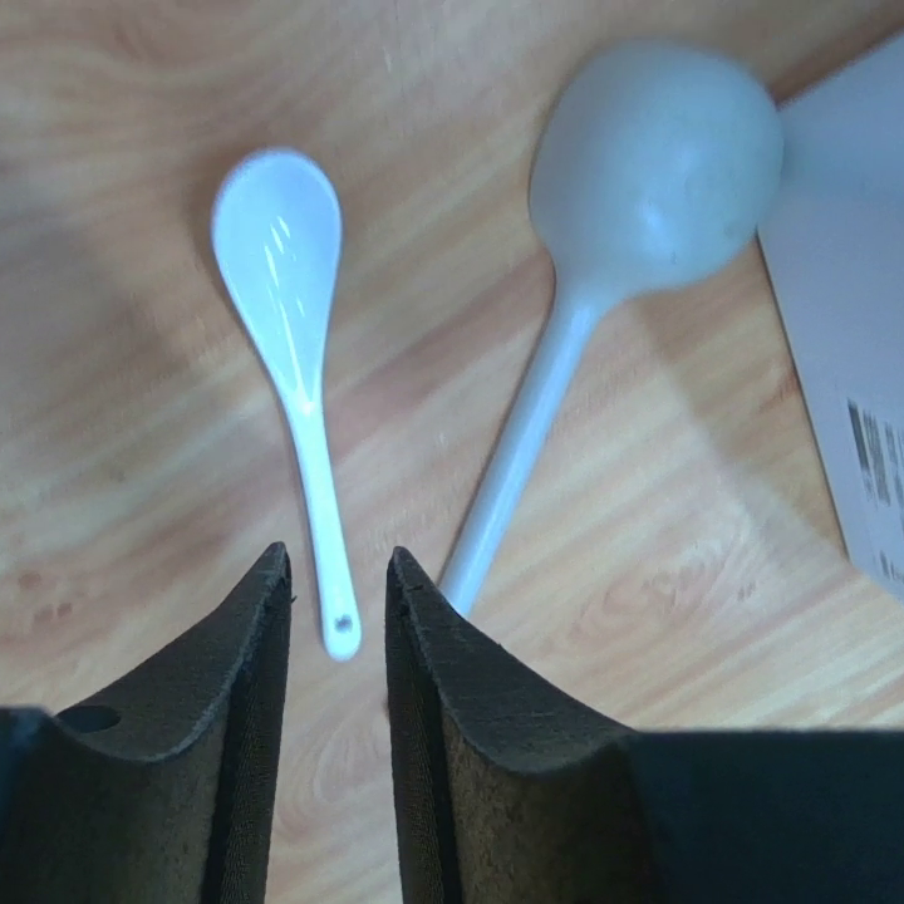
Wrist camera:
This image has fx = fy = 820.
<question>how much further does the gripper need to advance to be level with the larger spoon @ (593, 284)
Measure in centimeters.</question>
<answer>About 5.7 centimeters, forward only.</answer>
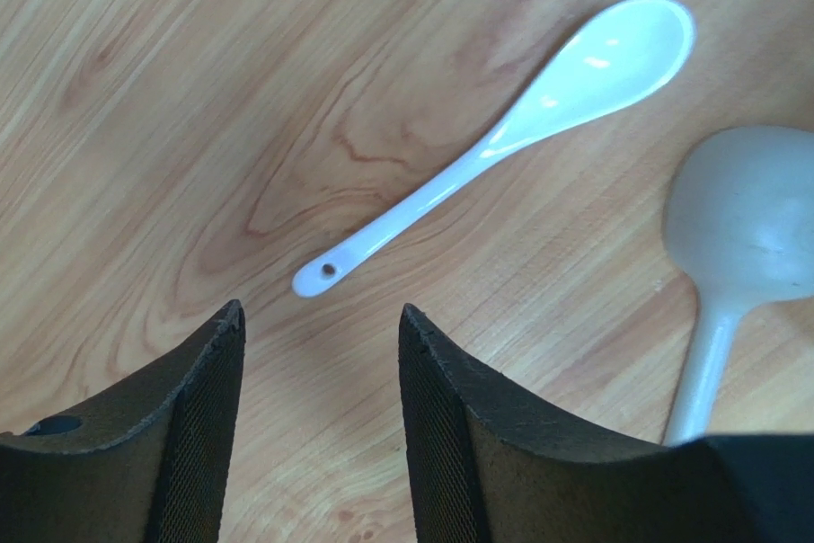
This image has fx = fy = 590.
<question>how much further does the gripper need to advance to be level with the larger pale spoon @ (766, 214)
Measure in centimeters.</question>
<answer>About 1.7 centimeters, forward only.</answer>
